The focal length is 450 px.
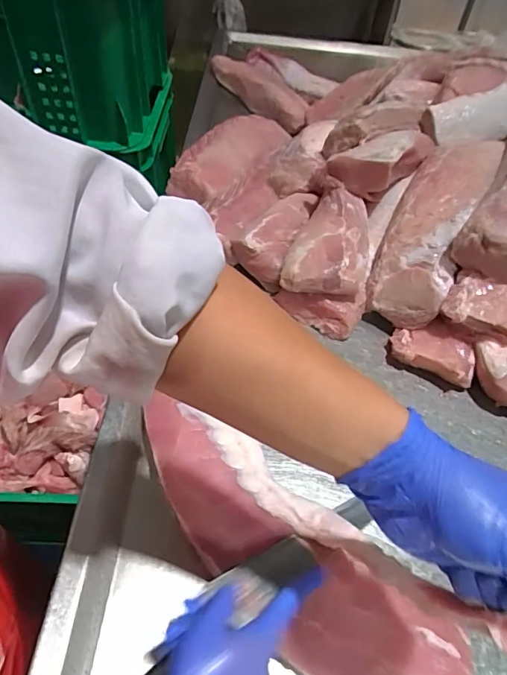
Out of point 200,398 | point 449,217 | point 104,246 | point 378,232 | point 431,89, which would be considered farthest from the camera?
point 431,89

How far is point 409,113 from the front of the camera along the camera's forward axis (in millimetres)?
960

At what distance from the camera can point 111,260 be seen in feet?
0.77

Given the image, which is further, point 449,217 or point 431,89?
point 431,89

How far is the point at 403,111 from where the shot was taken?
3.087 ft

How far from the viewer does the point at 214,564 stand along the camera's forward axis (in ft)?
1.47

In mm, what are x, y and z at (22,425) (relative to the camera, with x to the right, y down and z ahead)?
(-528, 201, 1027)

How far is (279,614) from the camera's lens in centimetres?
36.6

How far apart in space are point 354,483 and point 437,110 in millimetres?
1002

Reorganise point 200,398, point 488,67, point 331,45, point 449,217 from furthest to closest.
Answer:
point 331,45 > point 488,67 > point 449,217 > point 200,398

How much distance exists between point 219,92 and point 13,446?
1.26 m

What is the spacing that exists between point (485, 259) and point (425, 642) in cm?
50.8

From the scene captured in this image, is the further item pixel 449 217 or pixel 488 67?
pixel 488 67

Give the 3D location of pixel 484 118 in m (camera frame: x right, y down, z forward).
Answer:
(0.520, -0.495, 1.010)

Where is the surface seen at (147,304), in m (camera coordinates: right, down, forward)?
(-0.052, -0.016, 0.220)

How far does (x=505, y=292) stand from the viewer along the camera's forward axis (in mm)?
669

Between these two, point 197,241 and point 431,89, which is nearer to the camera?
point 197,241

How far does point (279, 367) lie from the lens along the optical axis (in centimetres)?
26.0

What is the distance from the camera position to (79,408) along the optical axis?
1003mm

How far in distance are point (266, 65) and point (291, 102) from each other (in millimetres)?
361

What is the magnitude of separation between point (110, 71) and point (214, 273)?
0.53 metres

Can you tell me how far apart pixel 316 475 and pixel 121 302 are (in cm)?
41.3

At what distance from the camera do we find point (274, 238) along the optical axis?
0.81 m
